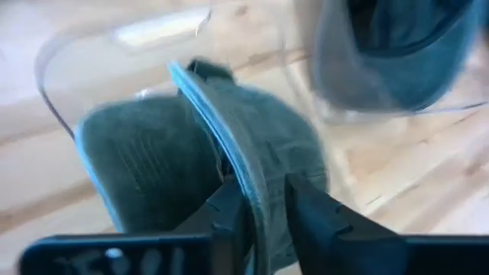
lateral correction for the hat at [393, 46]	189 mm right
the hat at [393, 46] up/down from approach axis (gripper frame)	60 mm up
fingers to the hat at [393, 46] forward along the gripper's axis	262 mm
